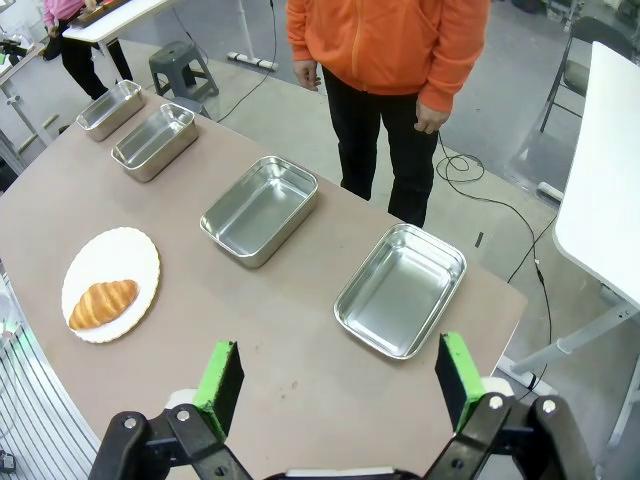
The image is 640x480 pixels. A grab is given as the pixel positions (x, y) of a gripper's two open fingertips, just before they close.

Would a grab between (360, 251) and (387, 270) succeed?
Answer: Yes

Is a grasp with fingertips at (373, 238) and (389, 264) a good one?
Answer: Yes

